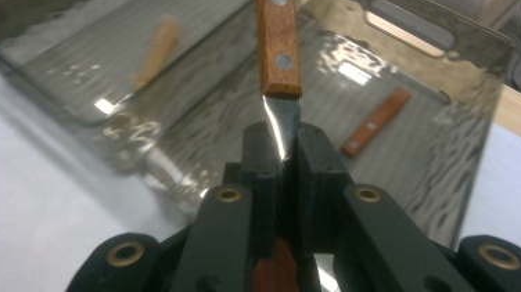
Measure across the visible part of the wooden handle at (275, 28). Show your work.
Physical size ≈ 1.1 cm
Endpoints: (259, 30), (296, 27)
Size in pixels = sqrt((296 - 259)^2 + (30 - 27)^2) = 37 px
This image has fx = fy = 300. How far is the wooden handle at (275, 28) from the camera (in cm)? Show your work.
Distance = focal length * physical size / size in pixels = 300 * 1.1 / 37 = 8.9 cm
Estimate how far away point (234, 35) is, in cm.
23.5
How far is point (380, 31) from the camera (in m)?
0.300
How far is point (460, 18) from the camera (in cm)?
25.1
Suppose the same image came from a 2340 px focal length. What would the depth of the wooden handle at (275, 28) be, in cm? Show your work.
Distance = focal length * physical size / size in pixels = 2340 * 1.1 / 37 = 69.6 cm
